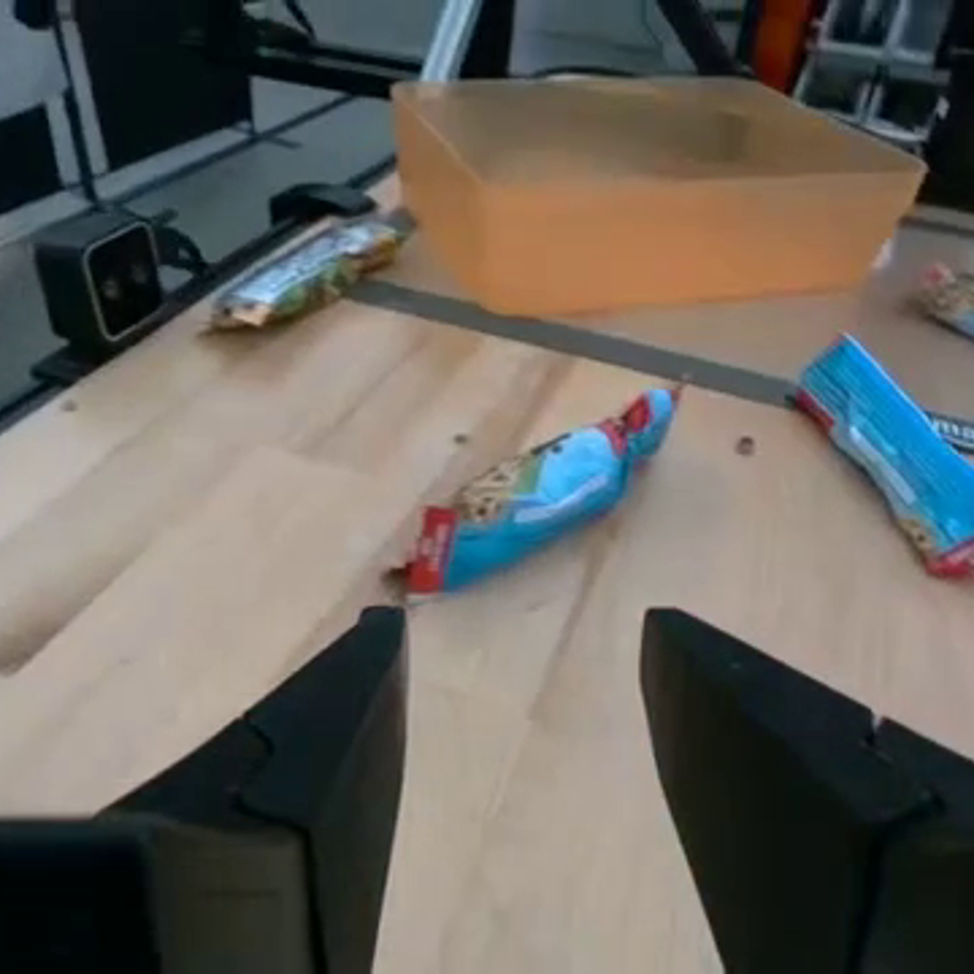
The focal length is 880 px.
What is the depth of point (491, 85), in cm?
52.5
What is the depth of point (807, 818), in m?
0.068
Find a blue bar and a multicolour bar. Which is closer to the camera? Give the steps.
Blue bar: pixel (910, 453), depth ~ 32.8 cm
Multicolour bar: pixel (539, 488), depth ~ 29.2 cm
Compare the depths: 29.2 < 32.8
Closer to the camera: multicolour bar
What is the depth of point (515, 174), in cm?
55.5
